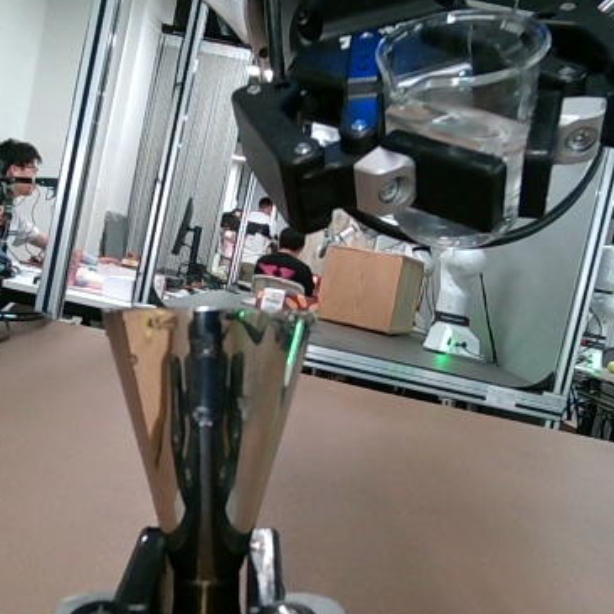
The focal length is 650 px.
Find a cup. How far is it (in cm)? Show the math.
Location: (458, 69)
Edges: (387, 128), (529, 128)
Apparent size = 529 - 387 = 142 px
Real size ≈ 4.7 cm
Distance from the camera = focal length × real size / apparent size = 650 × 4.7 / 142 = 21.5 cm
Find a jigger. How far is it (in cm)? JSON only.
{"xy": [207, 375], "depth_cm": 11.6}
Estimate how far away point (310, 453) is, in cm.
66.0
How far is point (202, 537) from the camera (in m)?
0.13
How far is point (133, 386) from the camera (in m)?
0.12
